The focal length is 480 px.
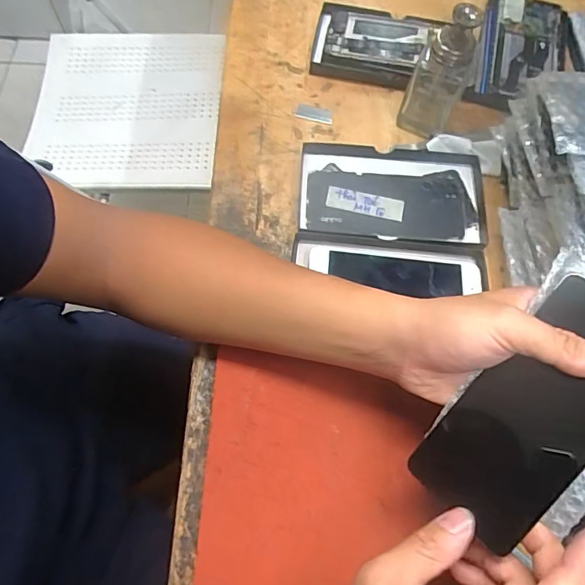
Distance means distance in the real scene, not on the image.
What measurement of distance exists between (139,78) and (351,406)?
2.522 ft

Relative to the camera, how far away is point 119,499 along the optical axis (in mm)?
567

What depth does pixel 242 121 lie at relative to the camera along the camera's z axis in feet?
1.631

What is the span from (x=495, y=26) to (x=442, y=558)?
0.559 meters

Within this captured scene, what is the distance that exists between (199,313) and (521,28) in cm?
49.6

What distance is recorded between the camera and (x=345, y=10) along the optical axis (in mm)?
548

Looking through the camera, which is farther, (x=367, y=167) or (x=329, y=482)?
(x=367, y=167)

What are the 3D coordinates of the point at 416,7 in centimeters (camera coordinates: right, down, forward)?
(15.4, -35.3, 59.3)

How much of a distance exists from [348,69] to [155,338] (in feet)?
1.277

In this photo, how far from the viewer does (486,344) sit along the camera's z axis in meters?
0.274

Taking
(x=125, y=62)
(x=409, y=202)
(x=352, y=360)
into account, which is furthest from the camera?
(x=125, y=62)

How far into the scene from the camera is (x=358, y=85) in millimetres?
528

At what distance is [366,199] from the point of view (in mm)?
465

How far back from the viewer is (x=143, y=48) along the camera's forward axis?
0.890 metres

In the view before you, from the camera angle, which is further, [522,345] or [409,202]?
[409,202]

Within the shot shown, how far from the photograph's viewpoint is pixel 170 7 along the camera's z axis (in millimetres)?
1495

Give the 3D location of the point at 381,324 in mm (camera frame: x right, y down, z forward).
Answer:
(59, 21, 317)

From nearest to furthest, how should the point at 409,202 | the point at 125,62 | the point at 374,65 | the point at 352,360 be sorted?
the point at 352,360
the point at 409,202
the point at 374,65
the point at 125,62

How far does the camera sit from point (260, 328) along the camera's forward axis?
13.75 inches

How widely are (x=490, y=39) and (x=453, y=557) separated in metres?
0.535

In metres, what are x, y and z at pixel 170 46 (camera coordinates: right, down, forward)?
(-0.227, -0.458, 0.888)

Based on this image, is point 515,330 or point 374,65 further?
point 374,65

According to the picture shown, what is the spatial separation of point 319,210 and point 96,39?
69.6 centimetres
